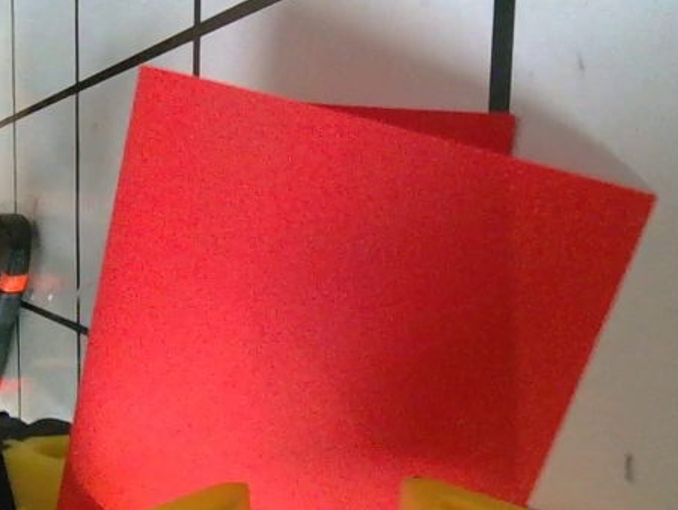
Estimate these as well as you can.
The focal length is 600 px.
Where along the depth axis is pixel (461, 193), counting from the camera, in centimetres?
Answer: That's 9.9 cm.
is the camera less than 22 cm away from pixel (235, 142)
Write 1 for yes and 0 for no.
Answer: 1
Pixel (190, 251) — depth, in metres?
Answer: Close to 0.122 m.
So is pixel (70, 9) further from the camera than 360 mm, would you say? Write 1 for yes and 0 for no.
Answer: 0
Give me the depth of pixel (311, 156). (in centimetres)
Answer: About 11.2 cm.
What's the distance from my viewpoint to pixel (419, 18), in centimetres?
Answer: About 11.1 cm from the camera.
